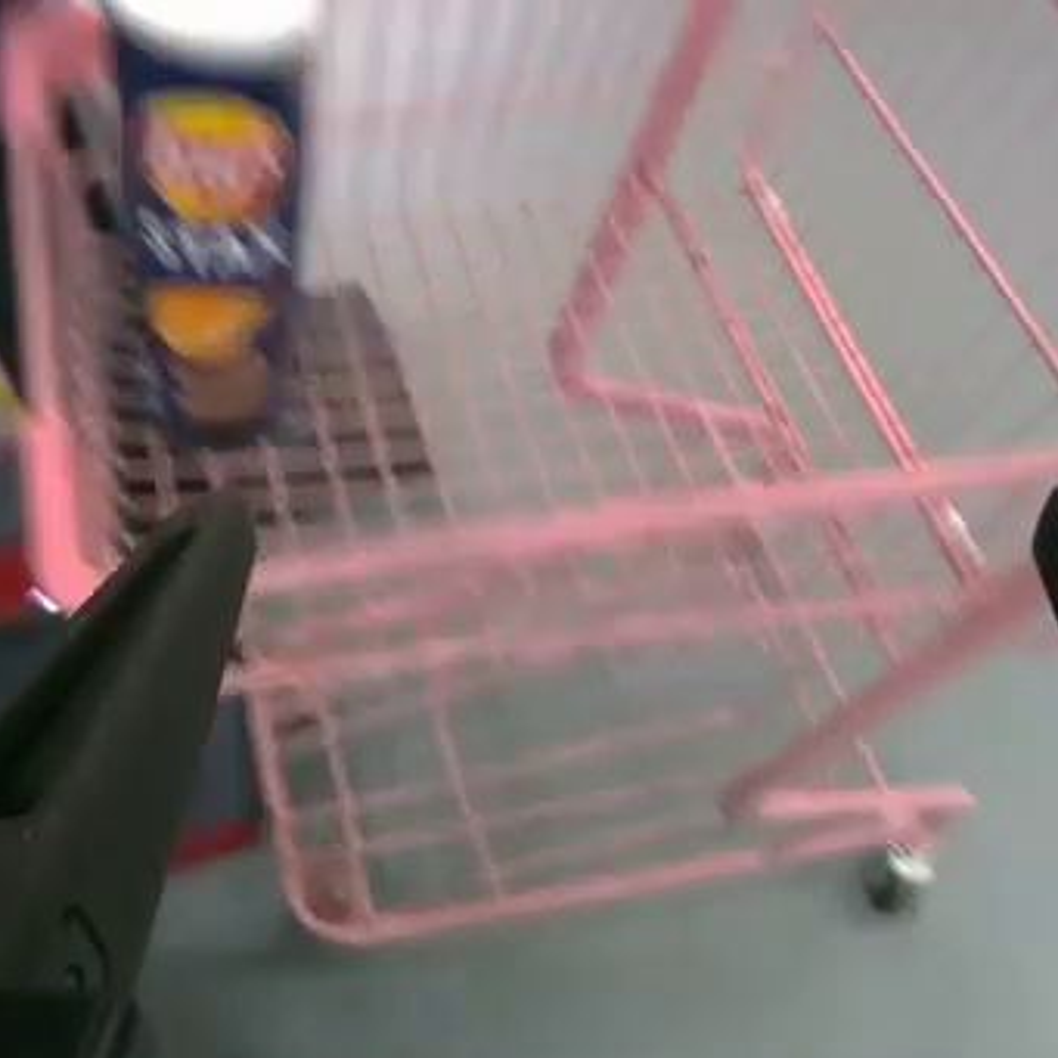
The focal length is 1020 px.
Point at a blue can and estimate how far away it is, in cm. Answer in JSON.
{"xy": [209, 57], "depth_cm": 30.7}
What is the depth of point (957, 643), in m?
0.493
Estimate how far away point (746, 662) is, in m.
1.077
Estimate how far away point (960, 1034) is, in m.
0.963
